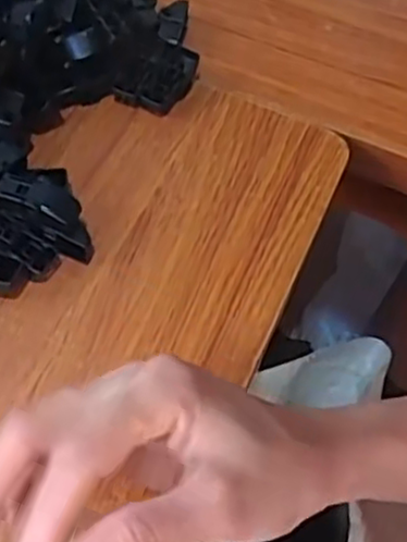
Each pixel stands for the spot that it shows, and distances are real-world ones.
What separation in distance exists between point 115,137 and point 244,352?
0.16m

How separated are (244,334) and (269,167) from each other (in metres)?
0.12

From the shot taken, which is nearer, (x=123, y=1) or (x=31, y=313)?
(x=31, y=313)

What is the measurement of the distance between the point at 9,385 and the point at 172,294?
9.5 cm

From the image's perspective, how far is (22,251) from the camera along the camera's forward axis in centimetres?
37.3

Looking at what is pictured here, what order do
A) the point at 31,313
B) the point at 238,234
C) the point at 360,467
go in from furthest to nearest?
the point at 238,234 → the point at 31,313 → the point at 360,467

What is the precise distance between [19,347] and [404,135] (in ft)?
0.89

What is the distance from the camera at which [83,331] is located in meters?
0.37

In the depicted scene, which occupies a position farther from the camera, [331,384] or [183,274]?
[331,384]

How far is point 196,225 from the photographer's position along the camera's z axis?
41.2 centimetres

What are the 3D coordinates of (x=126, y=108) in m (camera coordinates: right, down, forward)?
(-0.048, -0.101, 0.453)

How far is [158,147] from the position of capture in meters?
0.44

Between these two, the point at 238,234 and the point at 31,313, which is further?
the point at 238,234

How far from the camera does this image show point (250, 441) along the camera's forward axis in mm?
248

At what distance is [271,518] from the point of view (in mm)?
251

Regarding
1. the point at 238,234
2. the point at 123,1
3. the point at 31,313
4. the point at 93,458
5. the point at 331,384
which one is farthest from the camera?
the point at 331,384

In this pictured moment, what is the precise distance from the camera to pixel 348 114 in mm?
473

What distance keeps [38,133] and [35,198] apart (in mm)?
90

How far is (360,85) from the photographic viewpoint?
0.49 metres

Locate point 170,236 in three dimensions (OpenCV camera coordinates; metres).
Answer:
(-0.019, -0.019, 0.405)

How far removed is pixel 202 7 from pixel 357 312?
1.526ft

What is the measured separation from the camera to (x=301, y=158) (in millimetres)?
447

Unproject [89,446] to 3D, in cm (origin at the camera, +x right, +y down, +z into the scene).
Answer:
(-3.5, 5.4, 23.0)
